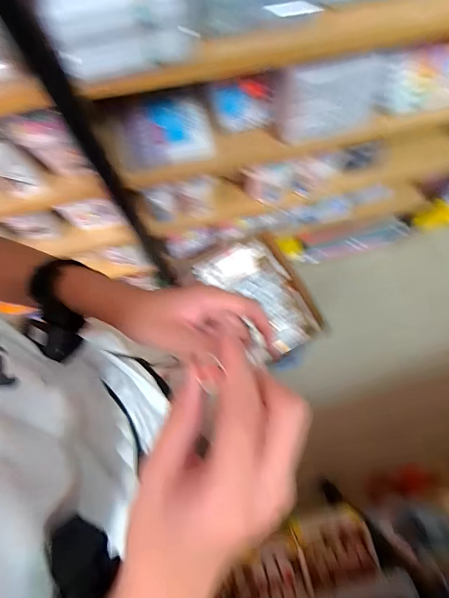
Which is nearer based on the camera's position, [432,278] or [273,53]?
[273,53]

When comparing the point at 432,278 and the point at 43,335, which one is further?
the point at 432,278

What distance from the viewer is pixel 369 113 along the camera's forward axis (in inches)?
24.64

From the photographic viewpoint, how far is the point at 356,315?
48.99 inches

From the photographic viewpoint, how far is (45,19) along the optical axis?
32.5 cm

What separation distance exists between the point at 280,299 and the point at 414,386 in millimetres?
827

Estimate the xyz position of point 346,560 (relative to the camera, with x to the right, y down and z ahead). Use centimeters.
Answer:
(25.4, 53.9, 76.3)

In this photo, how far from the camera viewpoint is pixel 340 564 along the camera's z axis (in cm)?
76.0

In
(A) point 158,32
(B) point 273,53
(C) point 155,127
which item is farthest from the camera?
(C) point 155,127

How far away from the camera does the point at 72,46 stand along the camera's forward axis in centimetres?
35.0

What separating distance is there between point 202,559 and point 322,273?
3.866ft

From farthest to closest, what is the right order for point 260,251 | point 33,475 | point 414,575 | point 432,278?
point 432,278 → point 260,251 → point 414,575 → point 33,475

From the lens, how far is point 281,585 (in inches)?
30.13

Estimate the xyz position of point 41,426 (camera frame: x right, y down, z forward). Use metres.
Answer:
(-0.130, 0.089, 0.260)

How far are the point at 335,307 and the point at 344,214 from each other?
0.37 meters

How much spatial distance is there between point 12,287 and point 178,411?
0.866 ft

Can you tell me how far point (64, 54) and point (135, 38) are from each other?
7.7 cm

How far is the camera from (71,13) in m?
0.33

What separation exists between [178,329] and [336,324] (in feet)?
3.40

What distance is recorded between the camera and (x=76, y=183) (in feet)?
2.03

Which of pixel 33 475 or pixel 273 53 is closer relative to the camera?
pixel 33 475

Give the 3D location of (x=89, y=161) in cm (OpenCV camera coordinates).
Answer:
(-21.9, -22.6, 56.2)

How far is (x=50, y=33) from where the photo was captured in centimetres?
33.8
